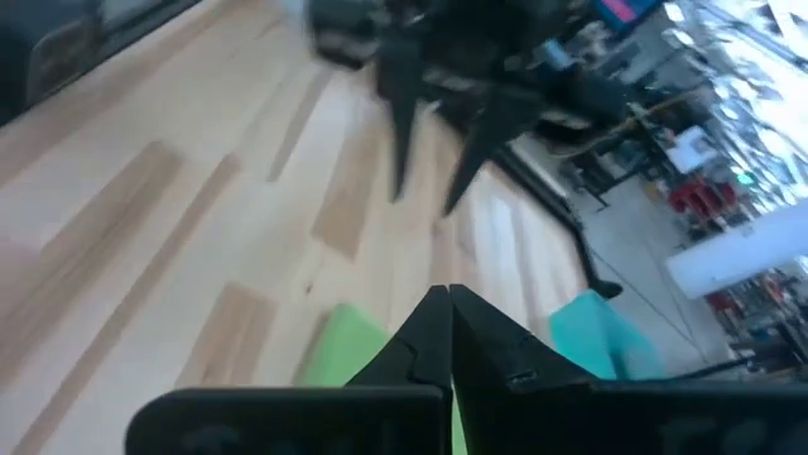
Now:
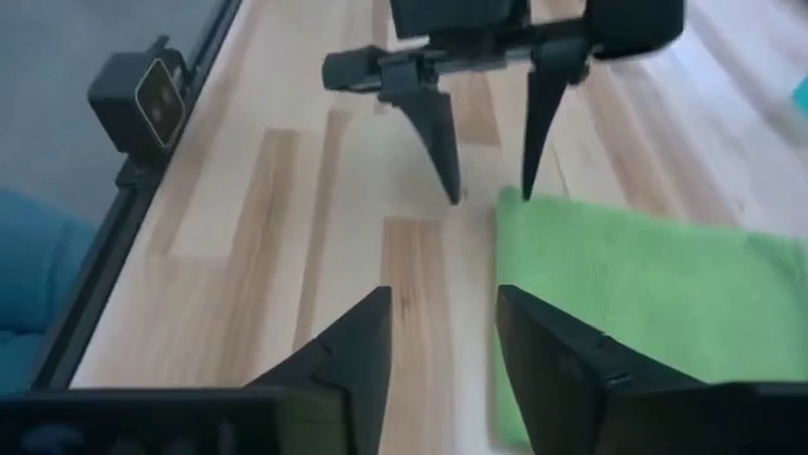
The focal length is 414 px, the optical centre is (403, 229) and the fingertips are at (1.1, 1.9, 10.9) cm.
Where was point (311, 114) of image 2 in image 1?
[207, 148]
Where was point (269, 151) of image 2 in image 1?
[148, 162]
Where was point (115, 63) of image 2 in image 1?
out of view
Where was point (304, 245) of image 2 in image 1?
[138, 271]
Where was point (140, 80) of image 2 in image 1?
[57, 29]
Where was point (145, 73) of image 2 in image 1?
[66, 26]
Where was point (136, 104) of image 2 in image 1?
[33, 43]
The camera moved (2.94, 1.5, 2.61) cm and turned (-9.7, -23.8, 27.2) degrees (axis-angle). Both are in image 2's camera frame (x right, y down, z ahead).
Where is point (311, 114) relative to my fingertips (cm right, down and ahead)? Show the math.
In image 1: (207, 148)
Lens distortion: small
Corrected for the turn = (207, 148) rotated by (9.7, 23.8, -27.2) degrees = (355, 141)
Disparity in x = 355 - 311 = 44 px
Pixels from centre = 355 - 403 = -48 px
Depth = (focal length × move right - pixels from centre × move ahead) / disparity = (414 × 2.94 - (-48) × 2.61) / 44 = (1217.16 - (-125.28)) / 44 = 1342.44 / 44 = 30.5 cm
Right of the camera = (x - centre x) × depth / focal length = (311 - 403) × 30.5 / 414 = -6.8 cm
Down from the camera = (y - centre y) × depth / focal length = (114 - 229) × 30.5 / 414 = -8.5 cm
Offset = (right, down, depth) - fingertips = (-6.8, -8.5, 30.5) - (1.1, 1.9, 10.9) = (-7.9, -10.4, 19.6) cm
Would closing now pinch that exact spot? no
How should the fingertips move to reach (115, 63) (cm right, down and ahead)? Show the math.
In image 1: out of view, so can't triangulate
Depth ≈ 23.8 cm
Right of the camera ≈ -16.8 cm
Down from the camera ≈ -9.7 cm
Offset = (right, down, depth) - fingertips = (-16.8, -9.7, 23.8) - (1.1, 1.9, 10.9) = (-17.9, -11.6, 12.9) cm
Would closing now pinch that exact spot? no
